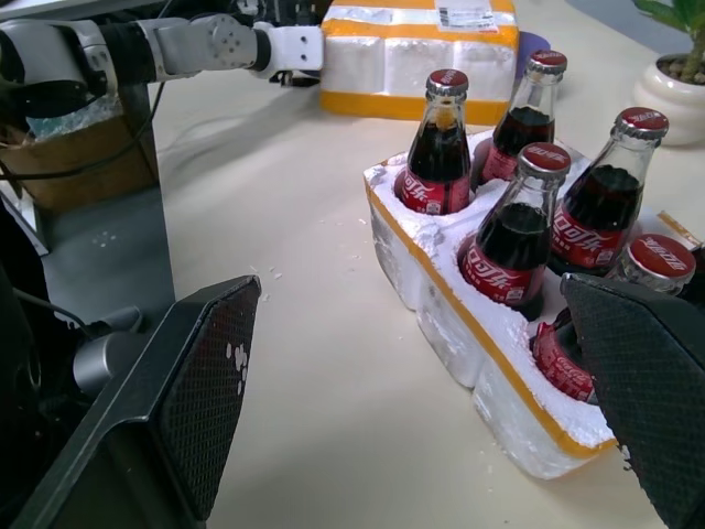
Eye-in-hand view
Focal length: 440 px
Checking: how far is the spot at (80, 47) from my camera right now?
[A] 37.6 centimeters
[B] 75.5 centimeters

[A] 37.6 centimeters

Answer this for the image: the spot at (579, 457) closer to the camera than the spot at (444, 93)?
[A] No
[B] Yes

[B] Yes

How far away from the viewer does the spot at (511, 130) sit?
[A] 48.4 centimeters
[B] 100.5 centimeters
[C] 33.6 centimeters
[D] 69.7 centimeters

[C] 33.6 centimeters

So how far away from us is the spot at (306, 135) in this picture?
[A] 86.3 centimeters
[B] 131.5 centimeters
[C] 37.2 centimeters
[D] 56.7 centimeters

[D] 56.7 centimeters

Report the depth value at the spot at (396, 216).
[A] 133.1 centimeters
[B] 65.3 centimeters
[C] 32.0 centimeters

[C] 32.0 centimeters

